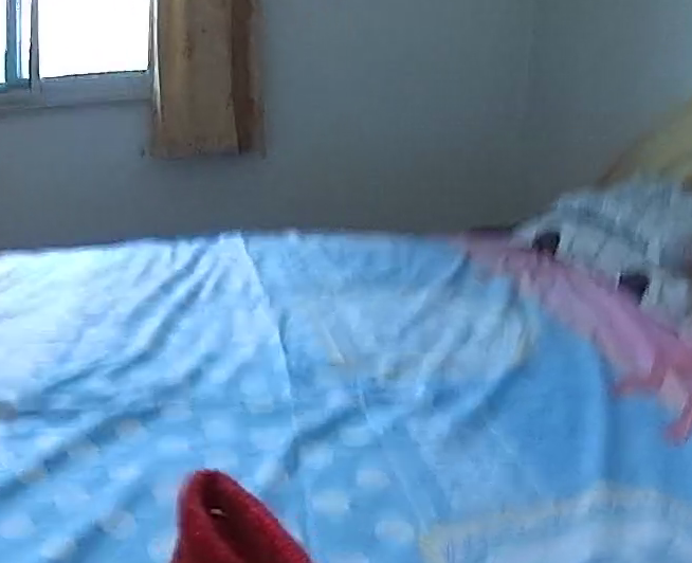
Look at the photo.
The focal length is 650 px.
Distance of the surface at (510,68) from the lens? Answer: 210cm
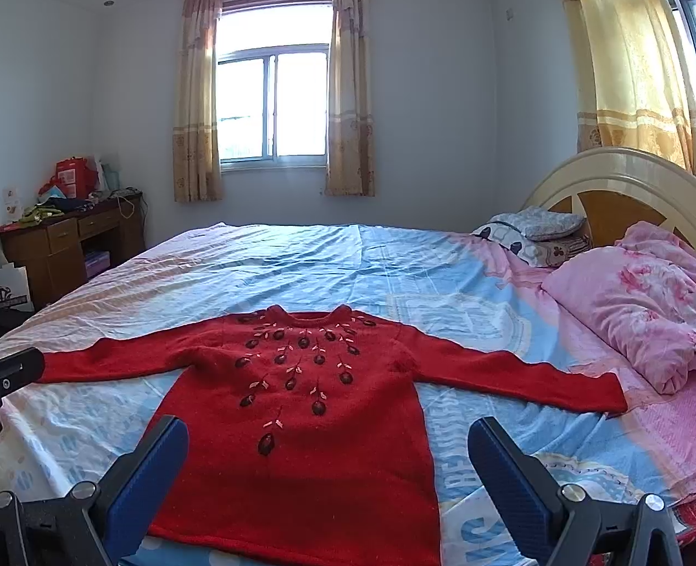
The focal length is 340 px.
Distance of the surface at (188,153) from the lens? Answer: 214cm
